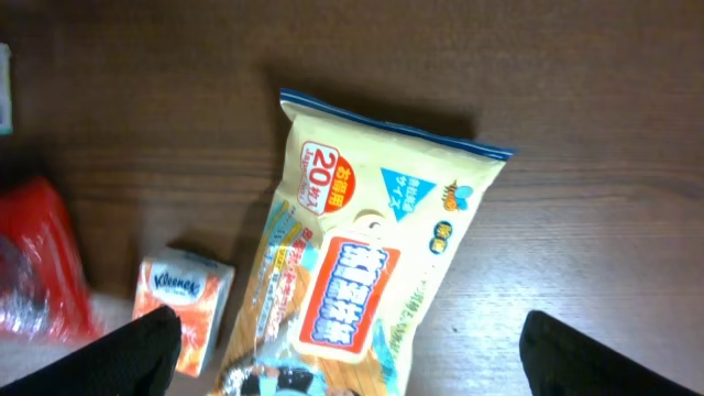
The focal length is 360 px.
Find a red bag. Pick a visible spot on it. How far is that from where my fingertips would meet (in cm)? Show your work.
Where the fingertips would meet: at (347, 328), depth ≈ 9.5 cm
Red bag: at (45, 303), depth ≈ 21.9 cm
Forward = object depth - fingertip depth = 21.9 - 9.5 = 12.4 cm
Right of the fingertips ≈ -18.8 cm
Down from the fingertips ≈ 3.1 cm
Distance = √(forward² + right² + down²) = √(12.4² + (-18.8)² + 3.1²) = 22.7 cm
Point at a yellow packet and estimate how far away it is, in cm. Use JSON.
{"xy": [380, 193], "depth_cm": 19.6}
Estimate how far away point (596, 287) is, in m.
0.26
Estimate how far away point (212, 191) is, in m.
0.23
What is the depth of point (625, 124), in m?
0.24
